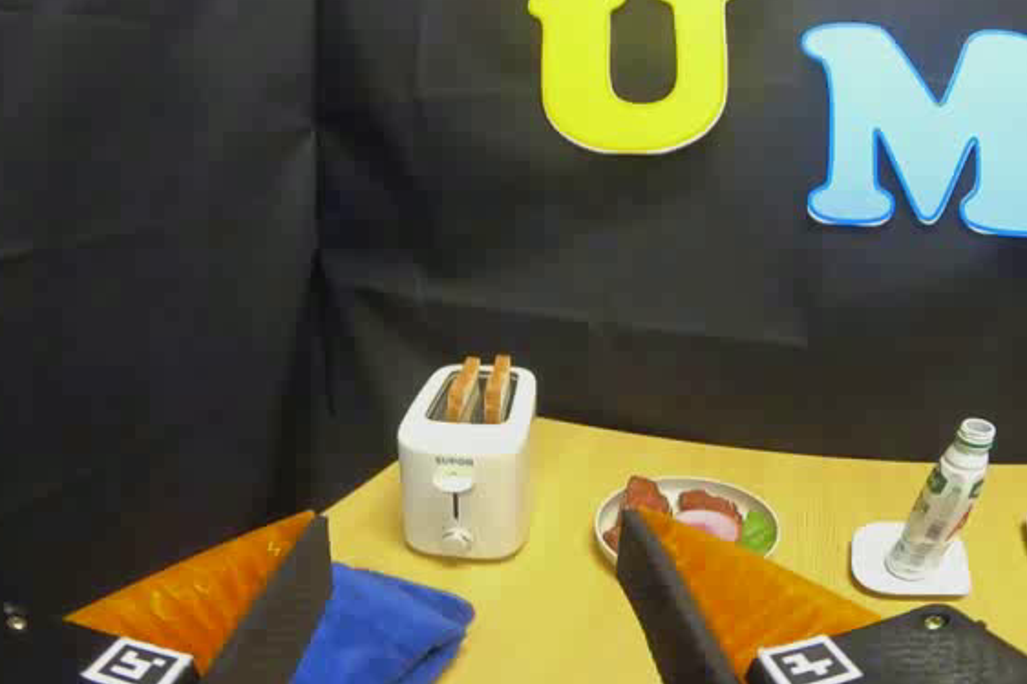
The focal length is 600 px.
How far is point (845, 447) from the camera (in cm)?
69.5
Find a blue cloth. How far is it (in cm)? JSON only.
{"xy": [386, 641], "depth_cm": 32.9}
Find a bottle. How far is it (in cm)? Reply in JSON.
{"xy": [954, 480], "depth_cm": 40.4}
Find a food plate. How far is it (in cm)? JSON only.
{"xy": [742, 498], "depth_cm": 59.1}
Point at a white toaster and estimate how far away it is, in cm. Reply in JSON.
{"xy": [466, 489], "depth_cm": 50.5}
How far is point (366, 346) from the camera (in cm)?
111.7
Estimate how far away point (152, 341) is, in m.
0.893
